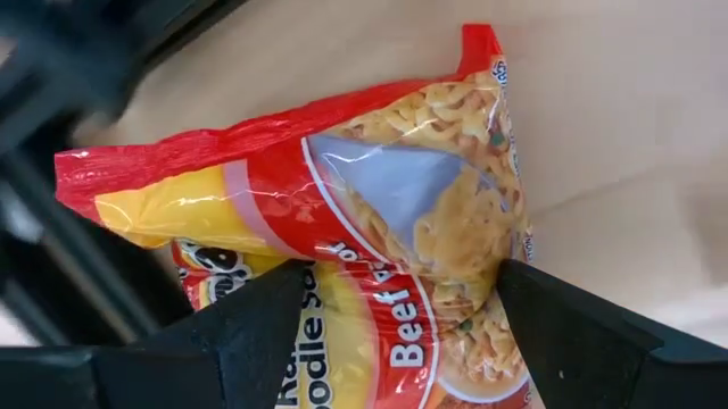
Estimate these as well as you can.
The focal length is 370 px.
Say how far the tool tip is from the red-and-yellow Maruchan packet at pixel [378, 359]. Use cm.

Around 2.5 cm

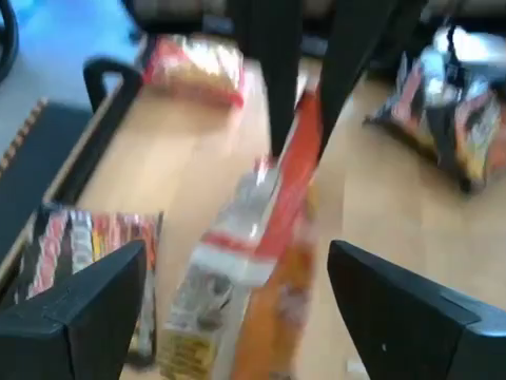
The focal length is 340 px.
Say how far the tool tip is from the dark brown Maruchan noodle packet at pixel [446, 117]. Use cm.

Around 40.4 cm

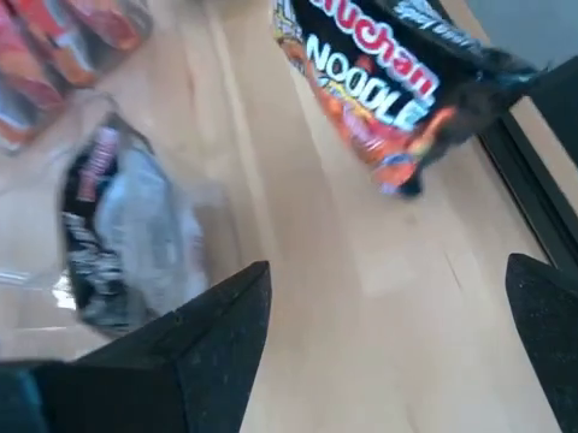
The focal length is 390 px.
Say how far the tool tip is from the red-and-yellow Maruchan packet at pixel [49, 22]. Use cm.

Around 43.5 cm

